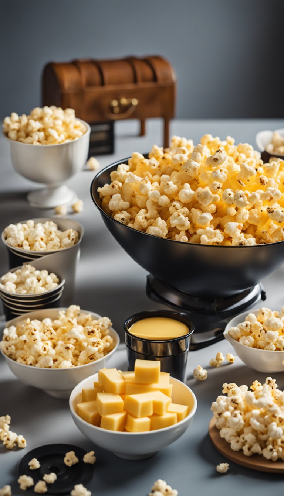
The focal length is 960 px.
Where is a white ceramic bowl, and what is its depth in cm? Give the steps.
Pixel: (135, 439)
Opposite edges: (78, 427), (191, 422)
Size in the image = sqrt((191 - 78)^2 + (427 - 422)^2) = 113 px
Real size: about 11.4 cm
Distance from the camera = focal length * real size / size in the image = 960 * 11.4 / 113 = 96.8 cm
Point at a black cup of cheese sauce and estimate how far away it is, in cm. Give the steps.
Pixel: (159, 340)
Opposite edges: (124, 323), (187, 353)
Size in the image = sqrt((187 - 124)^2 + (353 - 323)^2) = 70 px
Real size: about 7.8 cm
Distance from the camera = focal length * real size / size in the image = 960 * 7.8 / 70 = 107.0 cm
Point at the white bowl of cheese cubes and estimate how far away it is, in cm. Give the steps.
Pixel: (132, 409)
Opposite edges: (70, 409), (195, 409)
Size in the image = 195 - 70 = 125 px
Real size: about 12.7 cm
Distance from the camera = focal length * real size / size in the image = 960 * 12.7 / 125 = 97.5 cm
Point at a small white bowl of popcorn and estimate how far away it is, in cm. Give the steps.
Pixel: (47, 151)
Opposite edges: (40, 108), (57, 205)
Size in the image = sqrt((57 - 40)^2 + (205 - 108)^2) = 98 px
Real size: about 15.4 cm
Distance from the camera = focal length * real size / size in the image = 960 * 15.4 / 98 = 150.9 cm
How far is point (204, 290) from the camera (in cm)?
118.4
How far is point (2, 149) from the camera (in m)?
1.883
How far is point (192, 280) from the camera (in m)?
1.164
